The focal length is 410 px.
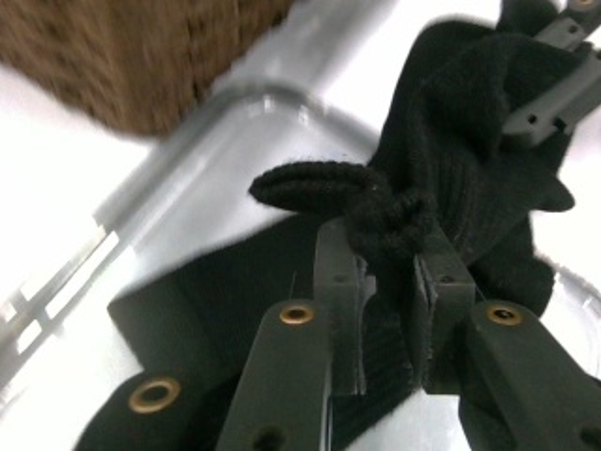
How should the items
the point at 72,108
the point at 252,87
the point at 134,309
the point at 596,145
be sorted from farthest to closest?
the point at 596,145
the point at 252,87
the point at 72,108
the point at 134,309

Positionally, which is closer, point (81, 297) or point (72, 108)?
point (81, 297)

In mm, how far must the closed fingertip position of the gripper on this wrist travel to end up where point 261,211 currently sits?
52

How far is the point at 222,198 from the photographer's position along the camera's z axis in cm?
14.7

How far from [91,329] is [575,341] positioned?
0.592 ft

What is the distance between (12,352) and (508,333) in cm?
12.3

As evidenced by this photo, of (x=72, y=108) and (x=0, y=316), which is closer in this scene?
(x=0, y=316)

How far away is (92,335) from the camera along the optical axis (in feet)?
0.398

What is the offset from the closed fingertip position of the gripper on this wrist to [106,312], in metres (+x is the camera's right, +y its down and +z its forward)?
(-0.076, 0.018, 0.012)

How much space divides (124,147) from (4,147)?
0.112ft

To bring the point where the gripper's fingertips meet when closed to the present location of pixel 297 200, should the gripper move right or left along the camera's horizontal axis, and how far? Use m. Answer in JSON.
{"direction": "left", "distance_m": 0.021}

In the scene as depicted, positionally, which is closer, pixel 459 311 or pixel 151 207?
pixel 459 311

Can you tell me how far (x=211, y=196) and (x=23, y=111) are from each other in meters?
0.066

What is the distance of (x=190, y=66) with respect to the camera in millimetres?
139

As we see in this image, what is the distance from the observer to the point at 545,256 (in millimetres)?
174

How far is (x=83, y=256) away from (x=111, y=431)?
0.088 m

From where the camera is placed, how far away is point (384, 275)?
0.286 feet

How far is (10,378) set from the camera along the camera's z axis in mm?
113

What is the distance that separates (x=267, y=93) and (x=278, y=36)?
3.4 cm

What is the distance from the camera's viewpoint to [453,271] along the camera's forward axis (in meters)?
0.073

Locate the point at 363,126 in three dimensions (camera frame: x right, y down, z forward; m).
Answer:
(0.027, -0.042, 0.173)

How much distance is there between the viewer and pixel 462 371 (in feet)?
0.227

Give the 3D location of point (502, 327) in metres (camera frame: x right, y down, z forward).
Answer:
(0.033, 0.017, 0.063)

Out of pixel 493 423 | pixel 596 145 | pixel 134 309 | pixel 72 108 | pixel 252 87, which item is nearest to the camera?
pixel 493 423

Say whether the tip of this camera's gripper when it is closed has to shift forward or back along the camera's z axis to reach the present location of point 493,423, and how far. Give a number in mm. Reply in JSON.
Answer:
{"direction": "back", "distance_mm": 53}

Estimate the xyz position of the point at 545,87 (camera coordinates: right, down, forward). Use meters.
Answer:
(0.081, -0.046, 0.127)

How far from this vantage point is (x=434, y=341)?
0.236 ft
